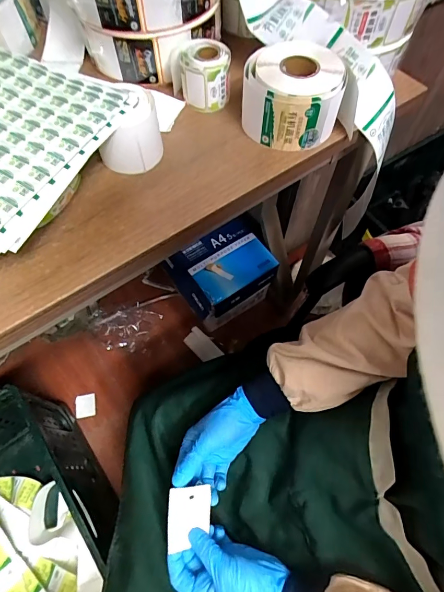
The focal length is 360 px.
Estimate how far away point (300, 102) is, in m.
0.393
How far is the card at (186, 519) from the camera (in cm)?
42.4
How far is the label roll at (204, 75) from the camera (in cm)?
45.8
